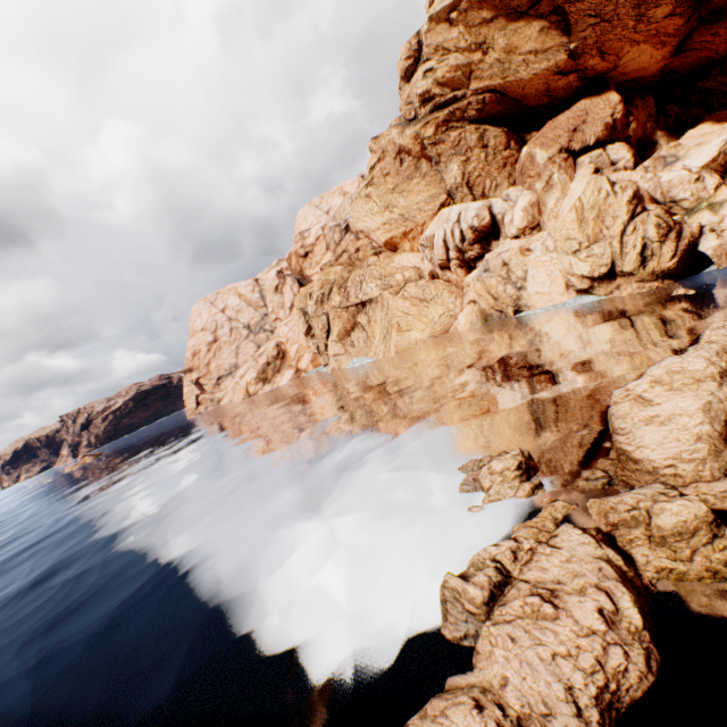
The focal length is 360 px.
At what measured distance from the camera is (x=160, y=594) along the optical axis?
1342 cm

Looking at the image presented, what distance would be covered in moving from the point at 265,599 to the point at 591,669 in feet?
28.1

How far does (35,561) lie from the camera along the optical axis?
24.5m

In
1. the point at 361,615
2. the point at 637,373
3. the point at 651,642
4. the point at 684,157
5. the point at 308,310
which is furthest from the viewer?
the point at 308,310

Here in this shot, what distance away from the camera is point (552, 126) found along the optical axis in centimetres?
3478

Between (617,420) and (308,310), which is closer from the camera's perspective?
(617,420)

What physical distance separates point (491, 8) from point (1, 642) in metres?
54.1

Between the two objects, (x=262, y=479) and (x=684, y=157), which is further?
(x=684, y=157)

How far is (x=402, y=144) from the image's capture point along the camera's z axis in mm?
47312

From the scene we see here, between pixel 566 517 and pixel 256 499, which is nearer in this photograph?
pixel 566 517

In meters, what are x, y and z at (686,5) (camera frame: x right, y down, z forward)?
(23.52, -26.08, 26.45)

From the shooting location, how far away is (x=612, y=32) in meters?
28.8

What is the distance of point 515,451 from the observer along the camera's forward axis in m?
10.8

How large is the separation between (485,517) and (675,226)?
967 inches

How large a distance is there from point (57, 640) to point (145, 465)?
34656mm

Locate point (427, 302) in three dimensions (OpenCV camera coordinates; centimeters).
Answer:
(828, -784, 4691)

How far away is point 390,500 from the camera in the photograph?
12.9 metres

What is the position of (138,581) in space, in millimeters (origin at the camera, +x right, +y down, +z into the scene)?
(-9474, 9140, 15273)

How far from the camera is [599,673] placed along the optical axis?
5148 millimetres

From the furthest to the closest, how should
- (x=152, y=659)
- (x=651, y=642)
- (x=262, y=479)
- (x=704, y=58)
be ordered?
(x=704, y=58) > (x=262, y=479) > (x=152, y=659) > (x=651, y=642)

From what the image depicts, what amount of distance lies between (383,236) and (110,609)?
51404 mm

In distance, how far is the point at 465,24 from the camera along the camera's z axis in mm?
34750

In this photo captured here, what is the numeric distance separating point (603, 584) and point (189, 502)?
22714 mm
